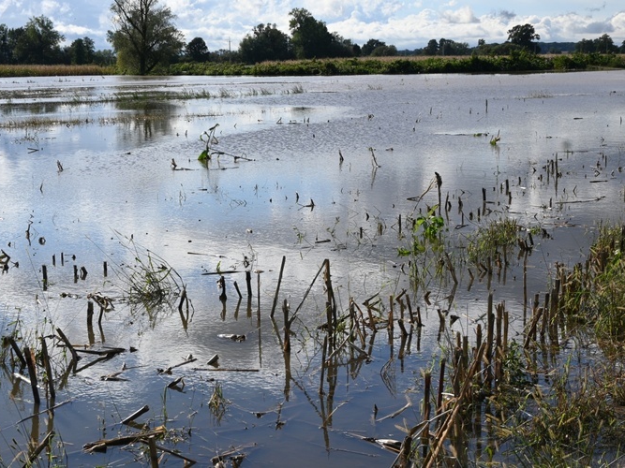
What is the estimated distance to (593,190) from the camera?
1015cm

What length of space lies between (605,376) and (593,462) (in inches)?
29.3

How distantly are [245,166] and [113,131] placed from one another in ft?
23.3

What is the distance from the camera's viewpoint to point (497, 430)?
3.99 m

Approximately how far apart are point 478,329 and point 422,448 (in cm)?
81

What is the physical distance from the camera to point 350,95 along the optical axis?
3181 cm

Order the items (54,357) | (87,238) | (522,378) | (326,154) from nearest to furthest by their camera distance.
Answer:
1. (522,378)
2. (54,357)
3. (87,238)
4. (326,154)

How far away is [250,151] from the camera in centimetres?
1513

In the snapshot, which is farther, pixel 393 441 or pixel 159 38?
pixel 159 38

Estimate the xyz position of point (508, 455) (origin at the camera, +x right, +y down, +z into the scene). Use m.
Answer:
(0.97, 1.10, 3.78)

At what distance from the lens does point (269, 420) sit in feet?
14.1

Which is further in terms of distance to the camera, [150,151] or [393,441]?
[150,151]

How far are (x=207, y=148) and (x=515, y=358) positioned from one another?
1000cm

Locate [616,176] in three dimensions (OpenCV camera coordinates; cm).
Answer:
(443, -84, 1107)

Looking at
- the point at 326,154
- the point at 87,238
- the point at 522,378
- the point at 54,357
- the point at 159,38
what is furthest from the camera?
the point at 159,38

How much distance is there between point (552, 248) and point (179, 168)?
25.0ft

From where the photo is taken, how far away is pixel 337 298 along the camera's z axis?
6.14 m

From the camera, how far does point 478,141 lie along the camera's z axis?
1525 centimetres

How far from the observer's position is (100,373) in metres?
5.00

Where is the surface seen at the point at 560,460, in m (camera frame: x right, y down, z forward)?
(1.17, 1.07, 3.57)

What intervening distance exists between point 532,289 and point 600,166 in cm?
637

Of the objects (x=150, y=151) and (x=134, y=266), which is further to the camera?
(x=150, y=151)

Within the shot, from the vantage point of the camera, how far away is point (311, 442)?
407 centimetres
